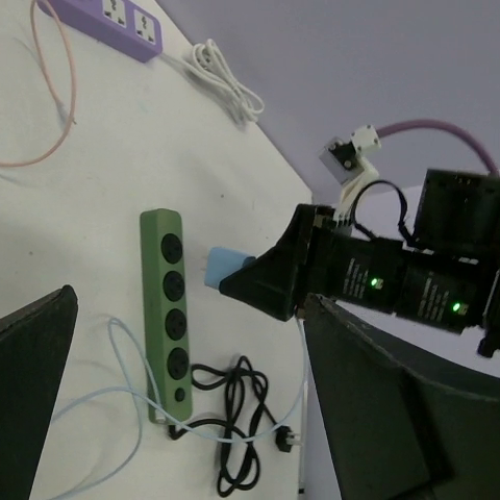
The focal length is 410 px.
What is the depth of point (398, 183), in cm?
88.5
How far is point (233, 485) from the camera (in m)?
0.51
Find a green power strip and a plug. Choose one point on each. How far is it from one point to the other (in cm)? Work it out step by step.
Green power strip: pixel (164, 294), depth ≈ 46.9 cm
Plug: pixel (286, 438), depth ≈ 67.7 cm
Gap across the image ≈ 31.9 cm
Depth gap = 67.7 - 46.9 = 20.8 cm
Total distance = √(gap across the image² + depth gap²) = √(31.9² + 20.8²) = 38.1 cm
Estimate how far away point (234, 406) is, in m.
0.59
